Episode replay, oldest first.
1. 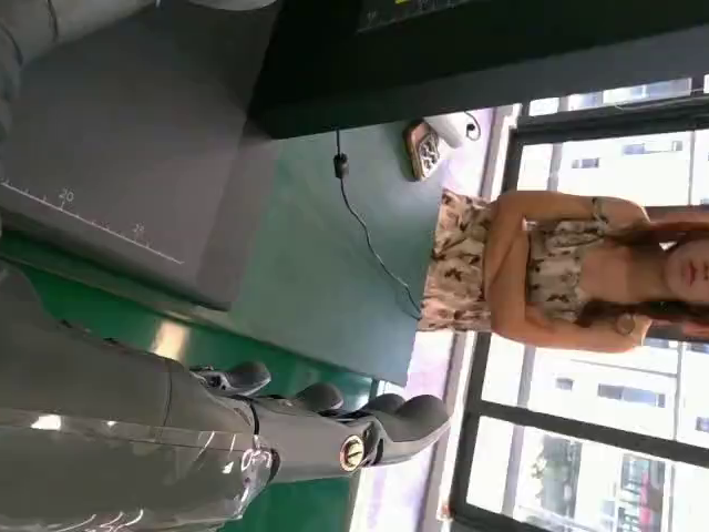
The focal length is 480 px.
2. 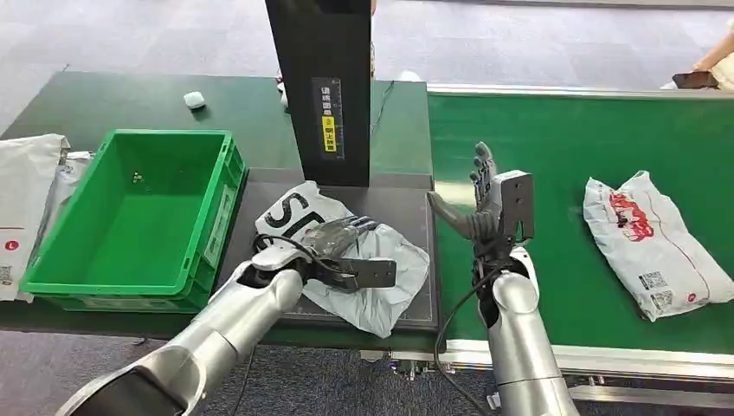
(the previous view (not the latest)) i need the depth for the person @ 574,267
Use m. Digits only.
1.044

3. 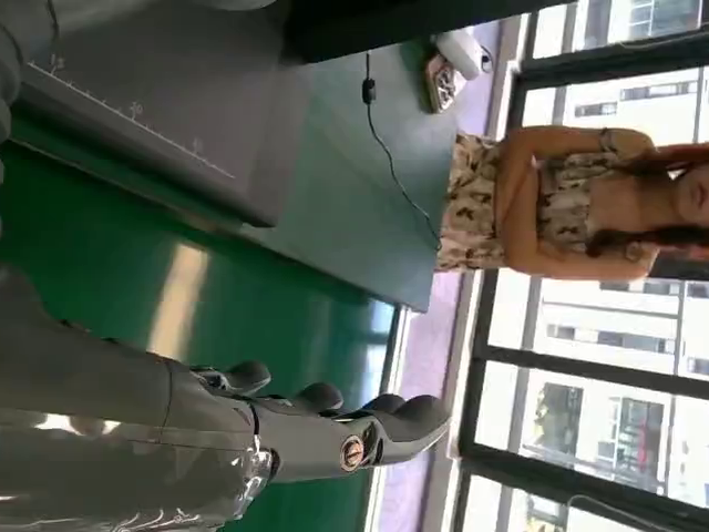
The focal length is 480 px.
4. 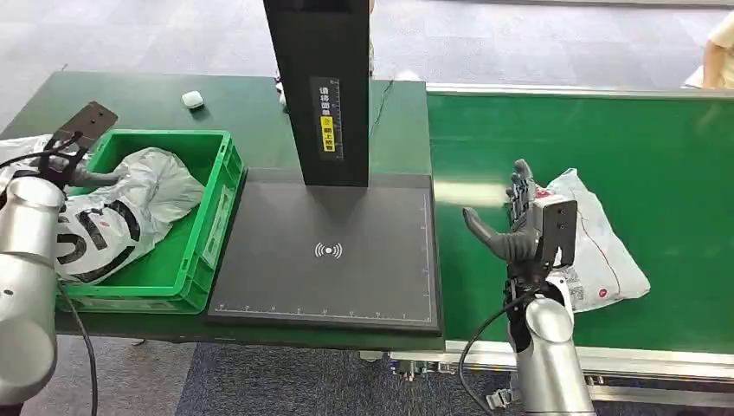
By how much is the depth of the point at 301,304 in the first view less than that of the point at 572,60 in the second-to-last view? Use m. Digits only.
2.590

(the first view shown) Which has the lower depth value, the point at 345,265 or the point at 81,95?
point at 81,95

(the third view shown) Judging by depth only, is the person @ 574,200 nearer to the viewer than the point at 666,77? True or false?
True

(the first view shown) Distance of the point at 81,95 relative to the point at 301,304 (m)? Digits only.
0.290

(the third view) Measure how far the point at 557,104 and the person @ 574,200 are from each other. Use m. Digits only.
2.472

